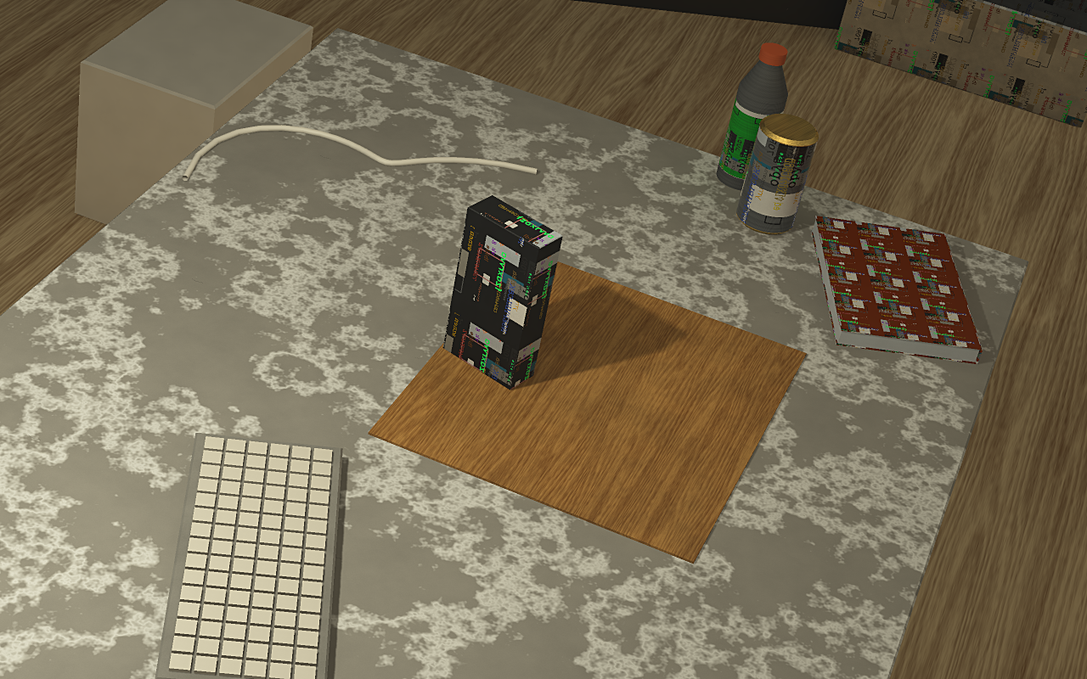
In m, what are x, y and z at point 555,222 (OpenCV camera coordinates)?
(0.013, -0.127, 2.152)

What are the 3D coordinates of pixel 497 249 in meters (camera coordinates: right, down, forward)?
(-0.043, -0.083, 1.827)

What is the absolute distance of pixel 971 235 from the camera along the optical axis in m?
3.795

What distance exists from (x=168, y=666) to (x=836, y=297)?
2.891 feet

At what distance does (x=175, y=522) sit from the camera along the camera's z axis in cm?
166.4

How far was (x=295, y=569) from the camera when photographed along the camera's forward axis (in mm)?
1618

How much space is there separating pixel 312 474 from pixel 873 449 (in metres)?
0.555

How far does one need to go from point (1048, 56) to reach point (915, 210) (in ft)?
1.987

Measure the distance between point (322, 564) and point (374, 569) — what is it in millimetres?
51

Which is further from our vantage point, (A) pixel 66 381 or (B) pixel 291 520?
(A) pixel 66 381

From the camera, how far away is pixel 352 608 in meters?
1.616

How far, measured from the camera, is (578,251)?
83.17 inches

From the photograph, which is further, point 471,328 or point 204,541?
point 471,328

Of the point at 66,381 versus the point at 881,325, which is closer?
the point at 66,381

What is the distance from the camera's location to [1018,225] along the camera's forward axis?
385.9 cm

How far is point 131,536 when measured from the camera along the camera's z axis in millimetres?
1640

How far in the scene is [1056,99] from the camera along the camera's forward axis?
4232 mm
